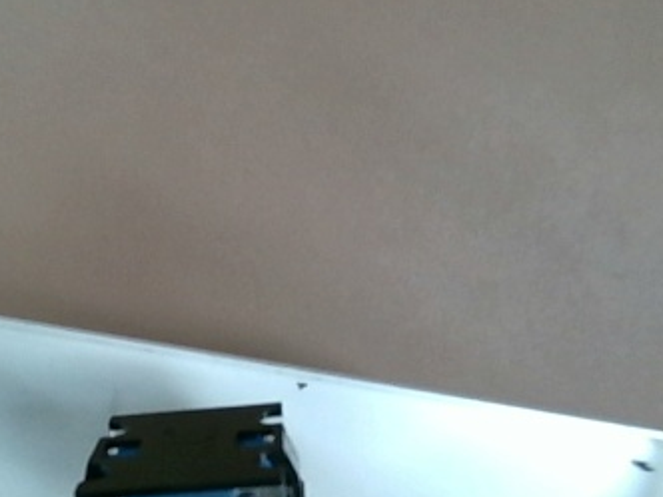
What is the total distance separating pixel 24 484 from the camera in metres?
0.222

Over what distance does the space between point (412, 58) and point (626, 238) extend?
0.143 metres

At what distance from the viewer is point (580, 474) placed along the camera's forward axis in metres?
0.207

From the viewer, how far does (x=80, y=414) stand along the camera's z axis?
21.7 centimetres

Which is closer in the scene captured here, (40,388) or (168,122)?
(40,388)

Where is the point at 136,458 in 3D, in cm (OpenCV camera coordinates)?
(-3.7, 4.0, 14.3)

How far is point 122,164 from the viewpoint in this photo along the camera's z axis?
41.9 cm

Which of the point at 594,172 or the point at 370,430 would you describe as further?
the point at 594,172

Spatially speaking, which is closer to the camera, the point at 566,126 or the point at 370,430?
the point at 370,430

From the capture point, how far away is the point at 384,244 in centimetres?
41.4

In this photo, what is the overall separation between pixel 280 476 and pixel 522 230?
0.989 ft

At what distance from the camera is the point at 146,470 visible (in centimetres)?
13.9

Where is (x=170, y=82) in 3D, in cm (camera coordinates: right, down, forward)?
(-8.7, -8.9, 42.0)

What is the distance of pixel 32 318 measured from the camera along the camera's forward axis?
0.419 meters

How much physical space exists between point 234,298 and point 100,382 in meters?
0.201

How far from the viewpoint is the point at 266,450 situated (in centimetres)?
14.4

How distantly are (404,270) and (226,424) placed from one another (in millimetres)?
268

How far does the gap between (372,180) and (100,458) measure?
11.43 inches

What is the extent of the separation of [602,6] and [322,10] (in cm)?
14.1

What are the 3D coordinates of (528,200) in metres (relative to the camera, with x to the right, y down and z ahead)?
(0.101, -0.024, 0.414)

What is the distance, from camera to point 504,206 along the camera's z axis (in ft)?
1.358
